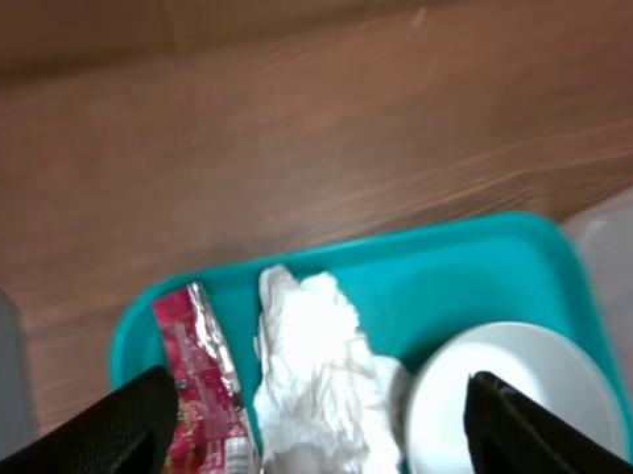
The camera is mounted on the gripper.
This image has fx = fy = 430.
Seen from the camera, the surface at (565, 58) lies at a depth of thirty-four centimetres.
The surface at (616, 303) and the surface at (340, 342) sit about eighteen centimetres from each other.
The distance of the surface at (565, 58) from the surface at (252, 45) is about twenty-five centimetres.
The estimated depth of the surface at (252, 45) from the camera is thirty-one centimetres.
